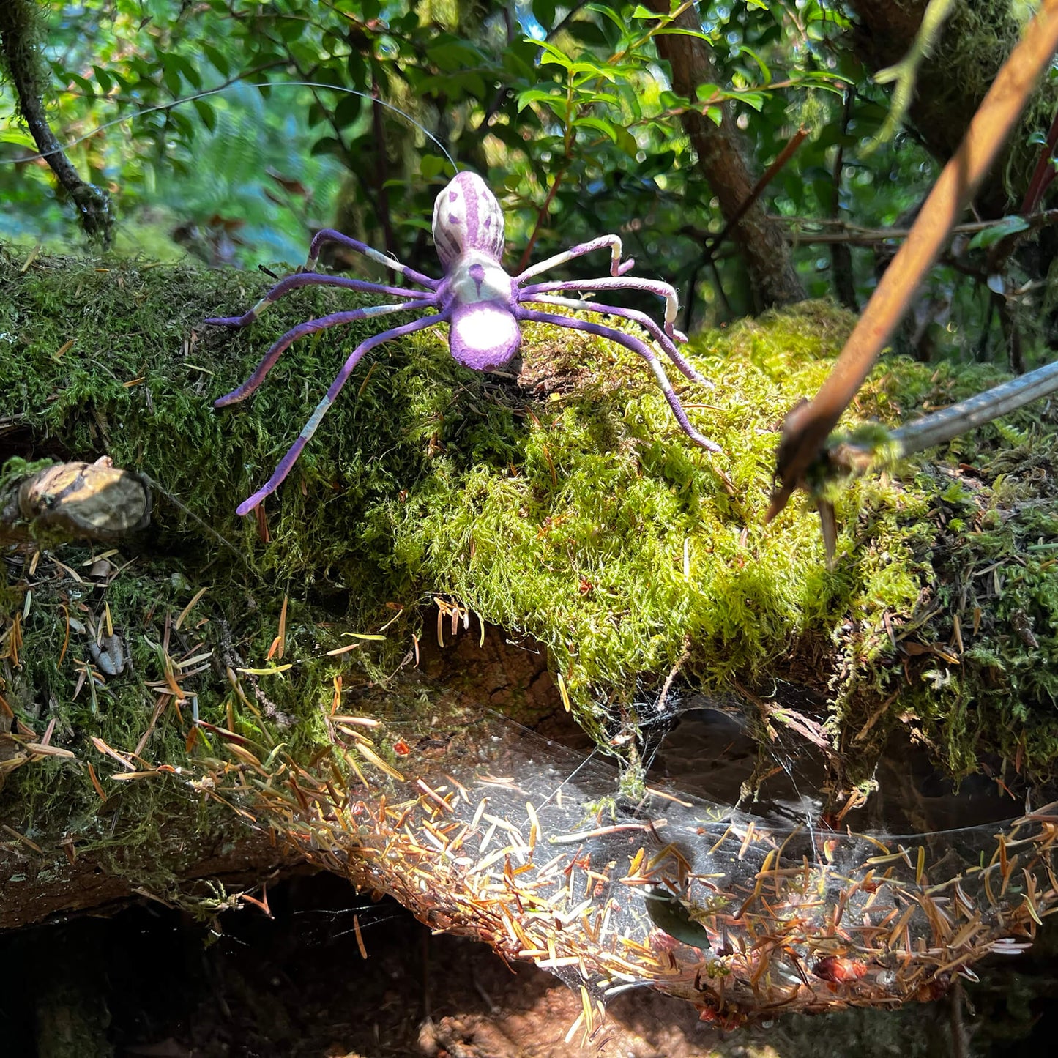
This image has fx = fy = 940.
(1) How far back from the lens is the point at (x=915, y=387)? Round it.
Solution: Depth: 14 inches.
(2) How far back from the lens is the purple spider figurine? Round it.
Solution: Depth: 12 inches.
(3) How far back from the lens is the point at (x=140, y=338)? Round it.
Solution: Depth: 13 inches.
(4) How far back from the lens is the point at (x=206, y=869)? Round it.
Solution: Depth: 13 inches.
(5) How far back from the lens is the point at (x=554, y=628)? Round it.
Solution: Depth: 12 inches.
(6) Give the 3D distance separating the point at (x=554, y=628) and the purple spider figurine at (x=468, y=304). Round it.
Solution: I'd say 4 inches.
